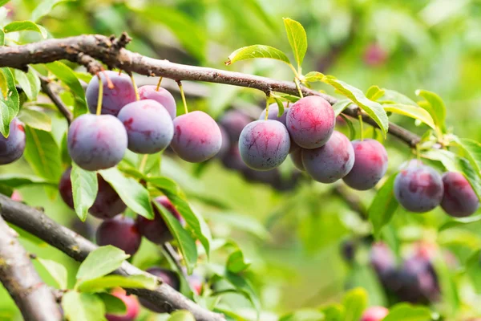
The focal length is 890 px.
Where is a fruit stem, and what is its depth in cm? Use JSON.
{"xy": [183, 95], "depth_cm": 54.1}
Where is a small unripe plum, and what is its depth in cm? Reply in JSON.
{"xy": [96, 141], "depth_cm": 48.4}
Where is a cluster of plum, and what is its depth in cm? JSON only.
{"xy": [434, 190], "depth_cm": 63.2}
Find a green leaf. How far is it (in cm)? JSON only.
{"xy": [118, 282], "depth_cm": 49.4}
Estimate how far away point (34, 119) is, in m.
0.63
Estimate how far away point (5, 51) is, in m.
0.50
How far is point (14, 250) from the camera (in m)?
0.49
